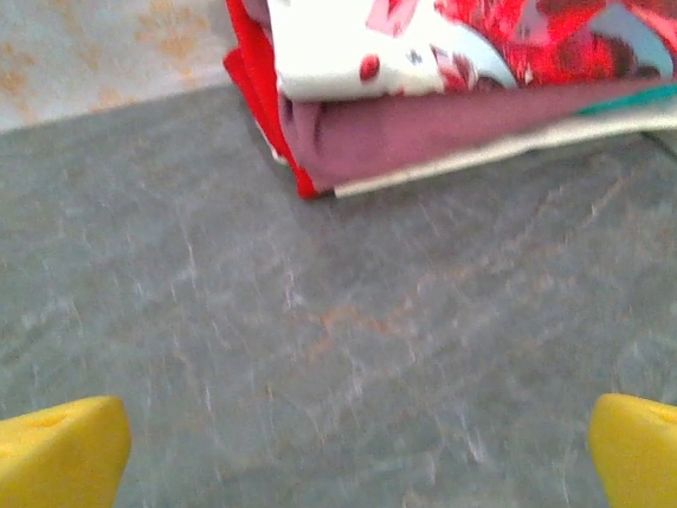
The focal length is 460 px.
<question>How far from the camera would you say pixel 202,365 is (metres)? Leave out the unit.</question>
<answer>0.202</answer>
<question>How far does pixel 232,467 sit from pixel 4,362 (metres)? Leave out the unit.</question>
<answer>0.127</answer>
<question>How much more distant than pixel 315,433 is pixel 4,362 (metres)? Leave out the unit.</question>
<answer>0.043</answer>
